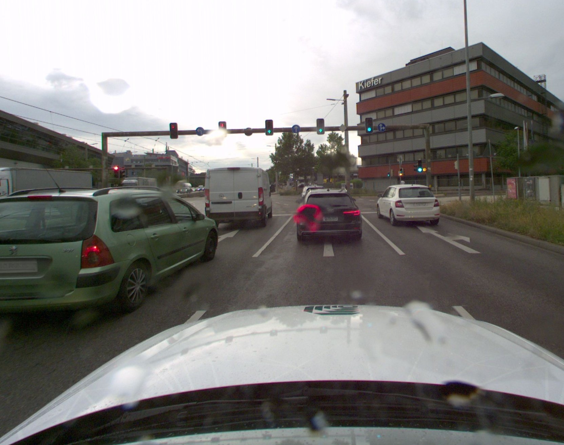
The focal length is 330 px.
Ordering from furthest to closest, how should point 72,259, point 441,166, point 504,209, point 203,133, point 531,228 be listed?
point 441,166
point 203,133
point 504,209
point 531,228
point 72,259

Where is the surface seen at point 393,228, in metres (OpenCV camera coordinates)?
(3.73, 0.22, 10.64)

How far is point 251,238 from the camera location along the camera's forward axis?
32.3ft

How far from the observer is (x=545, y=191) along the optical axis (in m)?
11.1

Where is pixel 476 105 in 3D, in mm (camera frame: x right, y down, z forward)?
(26943, -15819, 40907)

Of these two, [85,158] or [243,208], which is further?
[85,158]

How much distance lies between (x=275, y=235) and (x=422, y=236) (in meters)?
4.25

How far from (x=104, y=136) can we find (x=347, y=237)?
69.7ft

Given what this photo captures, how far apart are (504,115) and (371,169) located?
22423 mm

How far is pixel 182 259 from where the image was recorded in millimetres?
5792

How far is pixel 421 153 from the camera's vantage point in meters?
49.3

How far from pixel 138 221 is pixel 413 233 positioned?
7471 mm

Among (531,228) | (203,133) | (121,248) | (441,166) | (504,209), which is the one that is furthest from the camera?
(441,166)

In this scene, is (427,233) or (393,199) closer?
(427,233)

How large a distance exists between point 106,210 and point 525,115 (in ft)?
218

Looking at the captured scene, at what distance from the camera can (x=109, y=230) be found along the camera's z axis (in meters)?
4.09

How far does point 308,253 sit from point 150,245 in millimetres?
4229

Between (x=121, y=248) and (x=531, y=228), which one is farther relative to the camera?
(x=531, y=228)

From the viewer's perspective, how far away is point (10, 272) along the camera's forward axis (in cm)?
384

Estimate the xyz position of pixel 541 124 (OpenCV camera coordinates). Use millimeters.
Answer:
(50730, -18533, 56477)

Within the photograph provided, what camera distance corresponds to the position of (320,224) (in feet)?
26.9

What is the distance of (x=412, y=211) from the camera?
419 inches

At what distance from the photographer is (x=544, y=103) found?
183 ft
